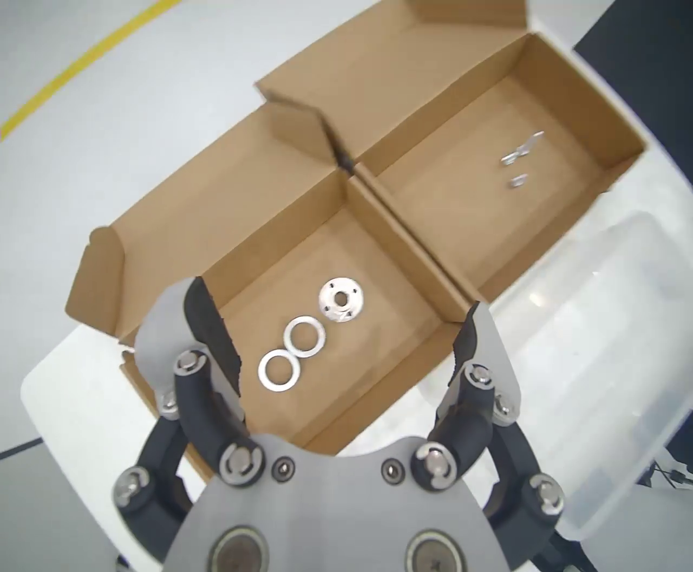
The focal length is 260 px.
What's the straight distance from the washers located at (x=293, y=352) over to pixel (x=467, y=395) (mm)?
257
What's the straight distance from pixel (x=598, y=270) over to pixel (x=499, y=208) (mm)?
163
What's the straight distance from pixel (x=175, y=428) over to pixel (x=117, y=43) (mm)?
1945
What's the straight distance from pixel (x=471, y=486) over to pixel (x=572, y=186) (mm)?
425
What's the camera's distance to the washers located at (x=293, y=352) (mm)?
313
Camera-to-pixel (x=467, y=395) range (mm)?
78
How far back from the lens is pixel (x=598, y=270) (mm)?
335
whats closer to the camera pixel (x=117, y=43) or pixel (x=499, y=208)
pixel (x=499, y=208)
